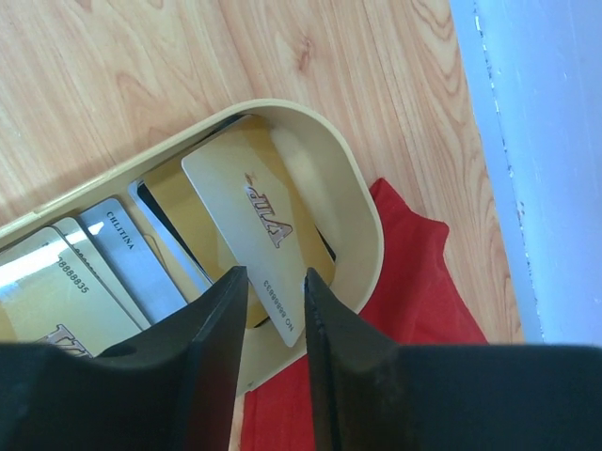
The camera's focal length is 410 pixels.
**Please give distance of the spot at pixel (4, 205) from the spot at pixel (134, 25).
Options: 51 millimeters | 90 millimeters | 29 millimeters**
90 millimeters

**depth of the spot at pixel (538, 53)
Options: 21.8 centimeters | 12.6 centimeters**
21.8 centimeters

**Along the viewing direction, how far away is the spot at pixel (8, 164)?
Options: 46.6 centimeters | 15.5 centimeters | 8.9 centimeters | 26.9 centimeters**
15.5 centimeters

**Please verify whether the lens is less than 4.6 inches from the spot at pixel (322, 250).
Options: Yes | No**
No

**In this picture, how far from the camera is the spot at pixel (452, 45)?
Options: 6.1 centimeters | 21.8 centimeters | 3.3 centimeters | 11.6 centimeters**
21.8 centimeters

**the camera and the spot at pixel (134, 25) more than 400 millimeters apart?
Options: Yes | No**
No

